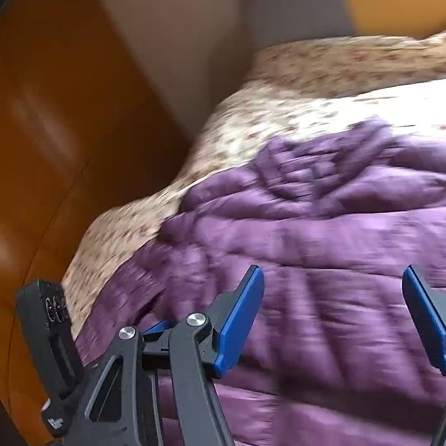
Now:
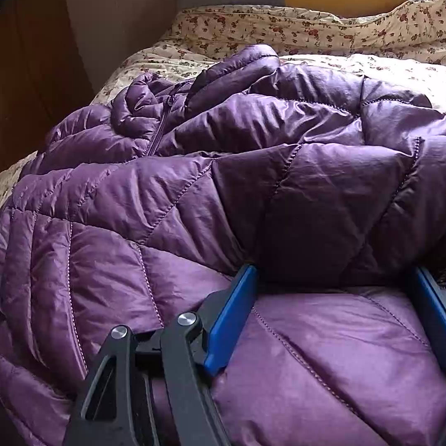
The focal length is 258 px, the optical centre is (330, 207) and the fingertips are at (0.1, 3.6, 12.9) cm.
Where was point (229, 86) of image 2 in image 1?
[364, 159]
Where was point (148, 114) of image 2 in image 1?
[302, 179]
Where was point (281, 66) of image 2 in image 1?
[396, 139]
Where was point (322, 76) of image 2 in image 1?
[432, 148]
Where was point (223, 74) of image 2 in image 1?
[355, 148]
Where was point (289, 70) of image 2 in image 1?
[404, 143]
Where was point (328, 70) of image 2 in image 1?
[433, 140]
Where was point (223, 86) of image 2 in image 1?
[359, 159]
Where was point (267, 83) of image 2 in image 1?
[393, 156]
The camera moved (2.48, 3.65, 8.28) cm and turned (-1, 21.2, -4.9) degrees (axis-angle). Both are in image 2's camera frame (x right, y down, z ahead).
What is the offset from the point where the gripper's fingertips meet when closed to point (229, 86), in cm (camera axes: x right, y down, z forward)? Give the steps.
Match in image 1: (364, 159)
Lens distortion: too large to triangulate
Estimated depth ≈ 16.4 cm
Right of the camera ≈ -7.4 cm
Down from the camera ≈ -8.9 cm
Offset = (right, down, depth) - fingertips = (-7.4, -8.9, 16.4) - (0.1, 3.6, 12.9) = (-7.5, -12.5, 3.5) cm
Between the fingers? no
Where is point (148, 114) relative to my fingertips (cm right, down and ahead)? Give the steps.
Match in image 1: (302, 179)
Lens distortion: too large to triangulate
Estimated depth ≈ 16.7 cm
Right of the camera ≈ -15.3 cm
Down from the camera ≈ -7.9 cm
Offset = (right, down, depth) - fingertips = (-15.3, -7.9, 16.7) - (0.1, 3.6, 12.9) = (-15.4, -11.5, 3.8) cm
Between the fingers? no
